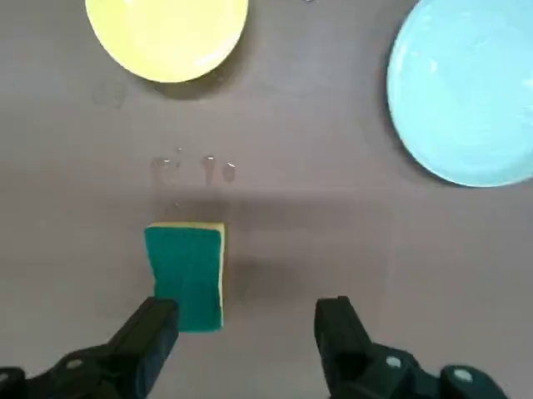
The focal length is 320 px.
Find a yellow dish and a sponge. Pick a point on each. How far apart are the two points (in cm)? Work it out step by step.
Yellow dish: pixel (165, 41), depth ≈ 27.1 cm
Sponge: pixel (186, 251), depth ≈ 28.3 cm
Difference across the image ≈ 18.1 cm
Depth difference = 28.3 − 27.1 = 1.2 cm
Distance = √(difference across the image² + depth difference²) = √(18.1² + 1.2²) = 18.1 cm
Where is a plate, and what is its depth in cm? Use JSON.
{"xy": [460, 74], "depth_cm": 28.0}
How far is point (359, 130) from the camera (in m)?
0.29
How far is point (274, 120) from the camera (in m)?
0.29
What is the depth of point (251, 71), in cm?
28.4
